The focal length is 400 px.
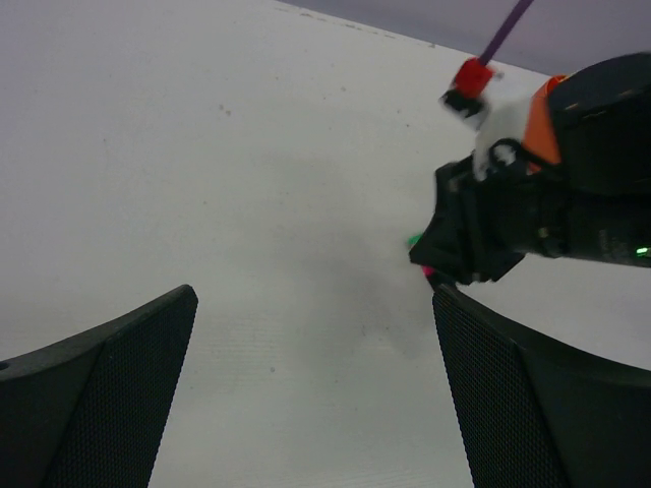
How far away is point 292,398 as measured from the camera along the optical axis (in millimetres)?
372

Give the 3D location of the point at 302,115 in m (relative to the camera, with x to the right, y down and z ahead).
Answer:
(-0.039, -0.175, 0.526)

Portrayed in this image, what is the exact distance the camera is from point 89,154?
407mm

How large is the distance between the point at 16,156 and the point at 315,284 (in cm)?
32.0

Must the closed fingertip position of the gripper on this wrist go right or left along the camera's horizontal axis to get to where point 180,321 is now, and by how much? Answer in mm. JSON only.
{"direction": "left", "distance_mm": 44}

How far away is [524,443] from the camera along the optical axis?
3.18 inches

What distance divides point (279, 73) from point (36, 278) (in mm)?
382

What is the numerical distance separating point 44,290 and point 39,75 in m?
0.247

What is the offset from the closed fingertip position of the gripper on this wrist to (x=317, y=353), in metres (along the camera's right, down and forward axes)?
(-0.006, 0.082, 0.251)

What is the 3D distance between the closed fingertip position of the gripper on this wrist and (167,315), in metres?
0.050

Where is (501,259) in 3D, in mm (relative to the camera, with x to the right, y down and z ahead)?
(133, 10, 310)

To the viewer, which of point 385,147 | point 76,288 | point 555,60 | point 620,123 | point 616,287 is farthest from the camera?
point 555,60

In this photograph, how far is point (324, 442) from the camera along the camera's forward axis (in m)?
0.365

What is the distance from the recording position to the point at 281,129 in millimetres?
504

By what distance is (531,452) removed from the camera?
0.256 feet

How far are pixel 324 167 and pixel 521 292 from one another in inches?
12.07

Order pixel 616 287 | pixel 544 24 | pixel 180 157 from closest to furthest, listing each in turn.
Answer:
pixel 180 157 → pixel 616 287 → pixel 544 24

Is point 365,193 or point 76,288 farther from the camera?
point 365,193

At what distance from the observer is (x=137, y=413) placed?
0.351 ft

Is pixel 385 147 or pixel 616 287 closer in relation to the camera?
pixel 385 147

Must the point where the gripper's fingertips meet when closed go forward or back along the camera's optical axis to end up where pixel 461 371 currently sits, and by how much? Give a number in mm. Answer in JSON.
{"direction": "back", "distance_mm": 28}

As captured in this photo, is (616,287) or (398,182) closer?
(398,182)

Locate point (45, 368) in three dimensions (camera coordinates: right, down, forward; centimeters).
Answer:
(-5.7, 2.4, 7.7)

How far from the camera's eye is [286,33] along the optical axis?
58.5 centimetres

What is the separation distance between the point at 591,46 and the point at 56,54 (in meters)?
0.911

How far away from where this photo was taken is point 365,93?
58.7cm

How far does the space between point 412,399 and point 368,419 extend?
0.054m
